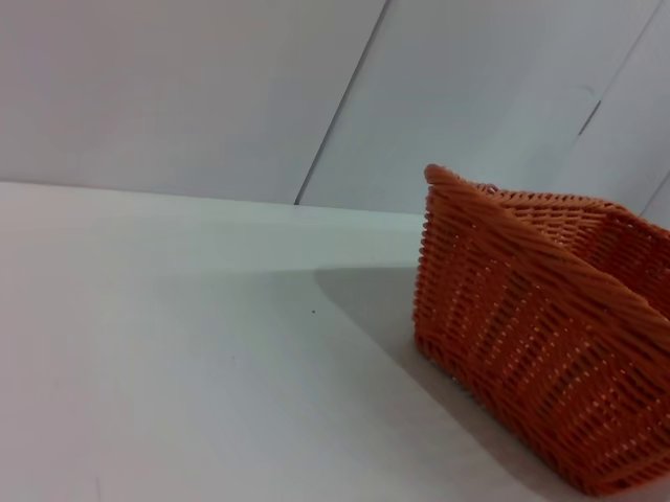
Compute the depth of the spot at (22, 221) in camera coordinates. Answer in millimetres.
309 millimetres
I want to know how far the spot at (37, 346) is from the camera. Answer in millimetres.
237 millimetres
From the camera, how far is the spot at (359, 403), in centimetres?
29.1 centimetres
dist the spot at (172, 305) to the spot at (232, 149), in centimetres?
15.4 centimetres
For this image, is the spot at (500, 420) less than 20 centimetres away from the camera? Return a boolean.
false
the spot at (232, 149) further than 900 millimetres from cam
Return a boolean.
false
